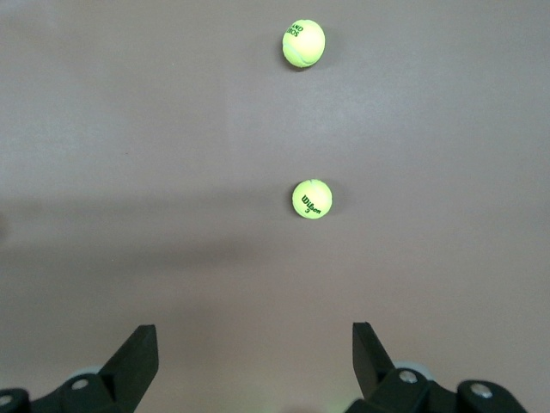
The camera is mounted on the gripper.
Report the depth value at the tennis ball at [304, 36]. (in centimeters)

~50.0 cm

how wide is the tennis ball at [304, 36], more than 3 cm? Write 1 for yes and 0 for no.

1

